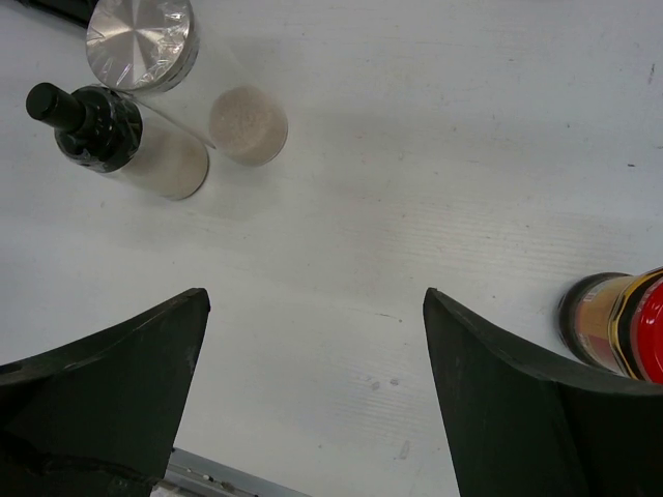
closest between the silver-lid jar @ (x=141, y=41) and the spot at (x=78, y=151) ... The silver-lid jar @ (x=141, y=41)
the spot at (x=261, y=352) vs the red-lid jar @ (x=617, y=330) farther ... The spot at (x=261, y=352)
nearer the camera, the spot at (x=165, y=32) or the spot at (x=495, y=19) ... The spot at (x=165, y=32)
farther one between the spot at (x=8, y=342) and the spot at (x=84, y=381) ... The spot at (x=8, y=342)
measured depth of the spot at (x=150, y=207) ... 39.1 cm
